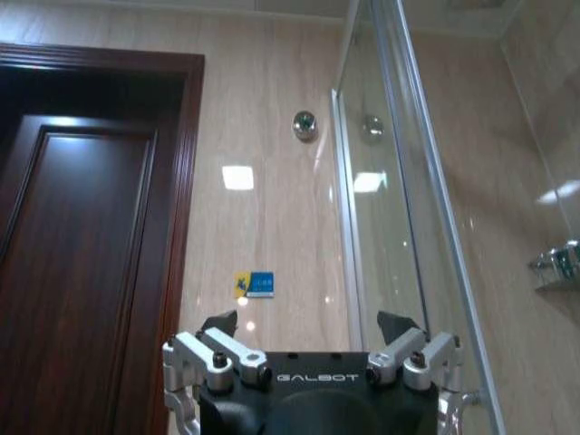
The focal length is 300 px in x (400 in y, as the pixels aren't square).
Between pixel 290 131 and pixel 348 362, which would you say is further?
pixel 290 131

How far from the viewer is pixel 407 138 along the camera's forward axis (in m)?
0.68

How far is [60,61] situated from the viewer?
3.962 ft

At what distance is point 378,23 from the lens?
0.81 meters

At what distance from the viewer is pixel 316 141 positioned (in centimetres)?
119.3

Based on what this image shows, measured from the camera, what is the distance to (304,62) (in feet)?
4.39

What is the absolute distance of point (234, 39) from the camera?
1.36 meters

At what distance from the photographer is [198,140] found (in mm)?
1157

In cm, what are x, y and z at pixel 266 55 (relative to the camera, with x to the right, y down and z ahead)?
(-10.4, -55.9, 133.6)

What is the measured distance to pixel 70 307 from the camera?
1015 mm

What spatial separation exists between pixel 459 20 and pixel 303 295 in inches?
49.76

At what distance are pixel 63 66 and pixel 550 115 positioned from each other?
1970 millimetres

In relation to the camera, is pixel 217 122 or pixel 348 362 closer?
pixel 348 362

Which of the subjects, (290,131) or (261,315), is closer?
(261,315)

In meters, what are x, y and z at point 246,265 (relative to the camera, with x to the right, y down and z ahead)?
(-0.149, 0.117, 1.024)

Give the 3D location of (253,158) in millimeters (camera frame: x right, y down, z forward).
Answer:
(-142, -181, 1149)

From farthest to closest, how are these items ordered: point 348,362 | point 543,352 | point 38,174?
point 38,174 → point 543,352 → point 348,362

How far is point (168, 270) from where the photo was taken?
3.175 ft

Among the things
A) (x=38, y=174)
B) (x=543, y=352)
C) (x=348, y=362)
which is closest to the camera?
(x=348, y=362)

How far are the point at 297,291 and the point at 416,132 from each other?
54.7 cm

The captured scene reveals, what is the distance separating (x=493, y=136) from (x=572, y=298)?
21.29 inches

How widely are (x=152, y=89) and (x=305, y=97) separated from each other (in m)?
0.66

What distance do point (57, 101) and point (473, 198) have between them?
1745mm
